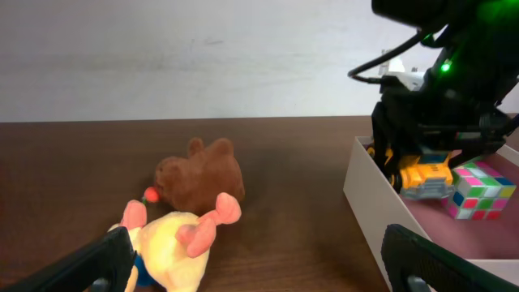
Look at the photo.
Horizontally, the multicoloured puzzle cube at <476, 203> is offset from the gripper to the right.
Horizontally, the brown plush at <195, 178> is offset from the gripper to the left.
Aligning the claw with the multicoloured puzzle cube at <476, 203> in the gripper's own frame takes 27.3 cm to the right and 13.7 cm down.
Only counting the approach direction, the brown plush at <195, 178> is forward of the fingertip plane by 20.2 cm.
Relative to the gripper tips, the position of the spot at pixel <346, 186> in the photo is higher.
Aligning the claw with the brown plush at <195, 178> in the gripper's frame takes 7.9 cm to the left and 10.4 cm down.
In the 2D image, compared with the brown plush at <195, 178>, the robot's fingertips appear lower.
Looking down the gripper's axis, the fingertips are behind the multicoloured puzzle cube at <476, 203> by 19.4 cm.
